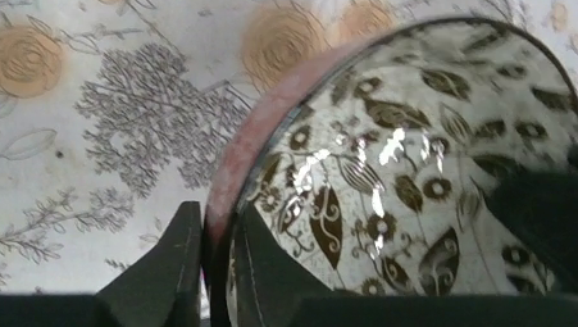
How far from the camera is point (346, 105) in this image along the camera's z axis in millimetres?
171

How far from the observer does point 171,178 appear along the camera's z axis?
0.22 meters

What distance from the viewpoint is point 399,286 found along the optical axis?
18.9 centimetres

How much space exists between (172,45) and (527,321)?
0.20 metres

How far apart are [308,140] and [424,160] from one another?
0.135ft

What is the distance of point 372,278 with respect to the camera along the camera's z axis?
0.19 m

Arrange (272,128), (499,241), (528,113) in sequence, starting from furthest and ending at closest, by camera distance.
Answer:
1. (499,241)
2. (528,113)
3. (272,128)

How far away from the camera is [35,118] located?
0.639 feet

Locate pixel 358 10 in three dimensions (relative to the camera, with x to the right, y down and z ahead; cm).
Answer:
(3.0, -6.9, 24.8)

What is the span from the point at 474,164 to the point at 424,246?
1.24 inches

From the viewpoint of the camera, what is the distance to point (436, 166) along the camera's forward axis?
0.19 meters

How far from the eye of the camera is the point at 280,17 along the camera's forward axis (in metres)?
0.23

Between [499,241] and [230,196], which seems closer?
[230,196]

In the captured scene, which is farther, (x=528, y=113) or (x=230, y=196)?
(x=528, y=113)

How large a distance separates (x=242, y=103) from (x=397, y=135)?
0.244 feet

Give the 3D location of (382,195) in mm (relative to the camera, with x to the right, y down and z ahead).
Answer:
(31, 10, 189)

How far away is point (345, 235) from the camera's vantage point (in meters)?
0.19

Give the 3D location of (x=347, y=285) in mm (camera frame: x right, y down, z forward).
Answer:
(19, 40, 187)

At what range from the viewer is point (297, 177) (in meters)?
0.17

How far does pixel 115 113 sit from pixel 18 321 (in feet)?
0.61

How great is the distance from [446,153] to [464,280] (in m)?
0.04

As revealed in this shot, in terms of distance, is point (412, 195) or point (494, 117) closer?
point (494, 117)

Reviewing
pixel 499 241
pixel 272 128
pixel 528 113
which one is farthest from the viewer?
pixel 499 241
